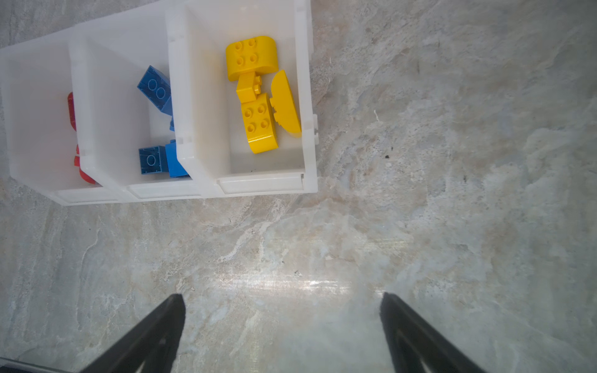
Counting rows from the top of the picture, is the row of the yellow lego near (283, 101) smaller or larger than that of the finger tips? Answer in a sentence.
The row number is smaller for the yellow lego near (283, 101).
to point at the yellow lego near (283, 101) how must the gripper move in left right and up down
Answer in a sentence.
To face the yellow lego near (283, 101) head-on, the hand should translate 0.2 cm right and 6.3 cm up.
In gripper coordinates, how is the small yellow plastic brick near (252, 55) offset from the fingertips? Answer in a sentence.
The hand-frame displacement from the fingertips to the small yellow plastic brick near (252, 55) is 3.3 cm left, 10.6 cm up and 21.0 cm forward.
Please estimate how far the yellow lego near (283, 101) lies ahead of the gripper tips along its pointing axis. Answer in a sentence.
Along where the gripper points, the separation between its tips and the yellow lego near (283, 101) is 17.4 cm.
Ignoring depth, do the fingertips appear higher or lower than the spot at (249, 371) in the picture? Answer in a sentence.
In the picture, the fingertips appear higher than the spot at (249, 371).
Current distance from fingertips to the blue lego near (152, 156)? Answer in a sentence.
From the end effector fingertips to the blue lego near (152, 156) it is 25.9 cm.
